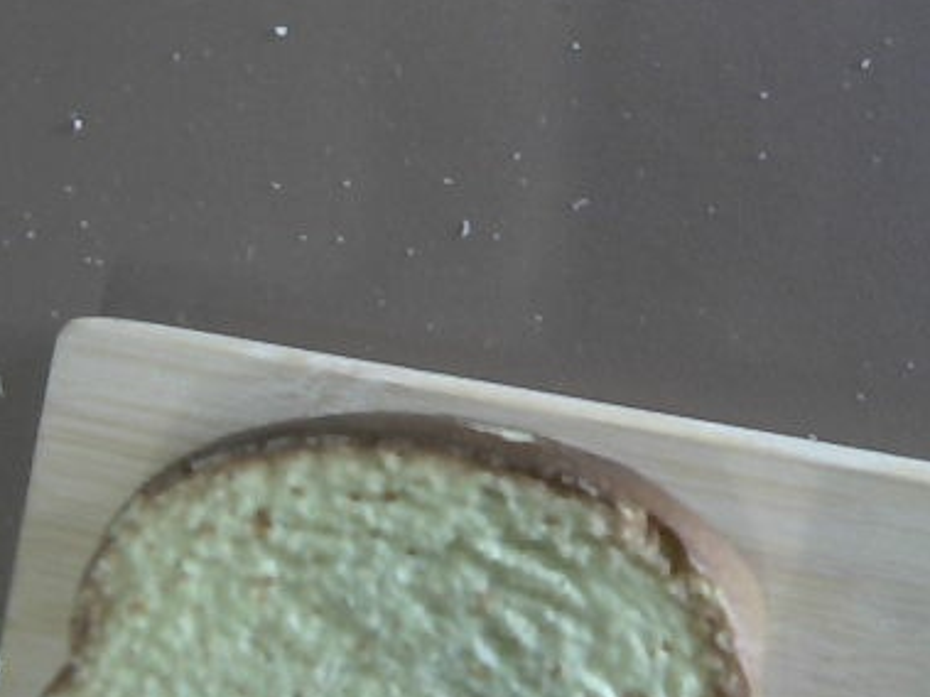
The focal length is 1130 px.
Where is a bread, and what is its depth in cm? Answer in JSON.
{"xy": [342, 619], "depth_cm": 16.6}
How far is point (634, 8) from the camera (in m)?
0.20
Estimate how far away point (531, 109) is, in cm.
20.3
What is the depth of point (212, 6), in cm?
21.5
